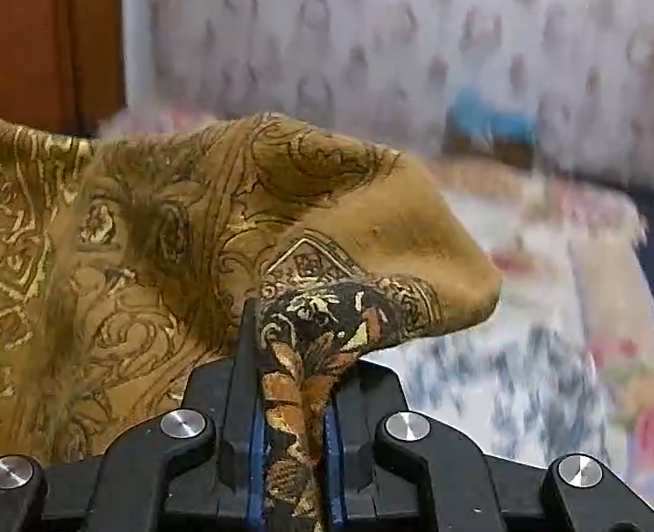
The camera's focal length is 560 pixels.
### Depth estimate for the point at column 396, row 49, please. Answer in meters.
1.923 m

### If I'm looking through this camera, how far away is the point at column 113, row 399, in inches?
5.5 in

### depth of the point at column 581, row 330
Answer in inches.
34.4 in

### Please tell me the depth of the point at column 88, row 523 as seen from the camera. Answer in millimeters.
59 mm

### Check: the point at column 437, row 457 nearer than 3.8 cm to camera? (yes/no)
no

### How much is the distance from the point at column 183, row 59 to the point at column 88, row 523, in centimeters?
237.2 cm

